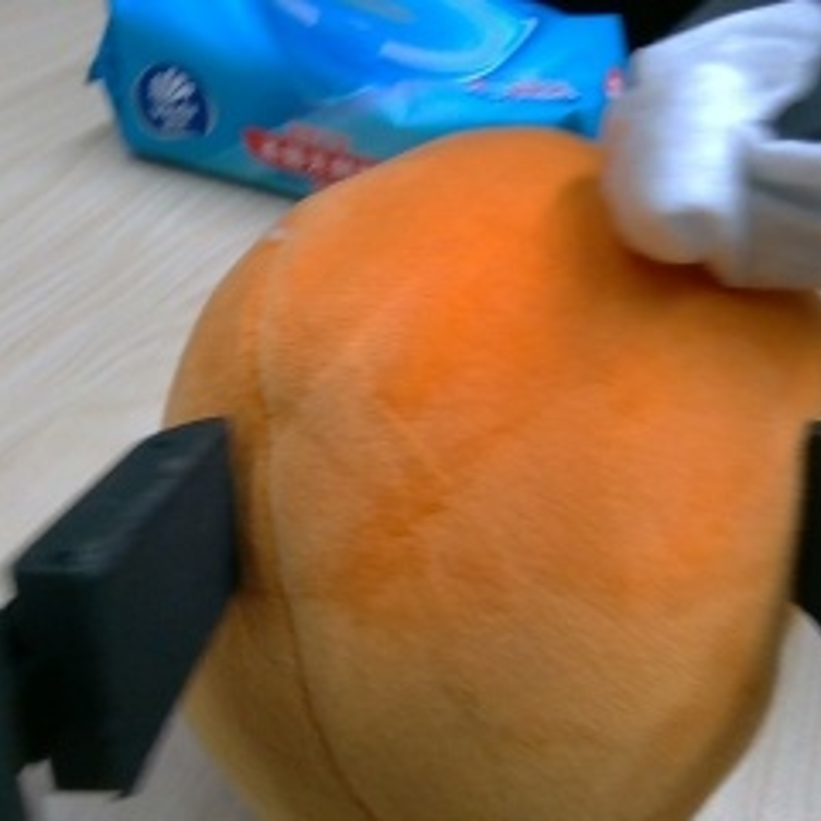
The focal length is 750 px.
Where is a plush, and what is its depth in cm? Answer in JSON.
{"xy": [518, 405], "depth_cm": 7.6}
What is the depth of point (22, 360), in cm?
22.3
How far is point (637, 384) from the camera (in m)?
0.077
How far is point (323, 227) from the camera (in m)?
0.088
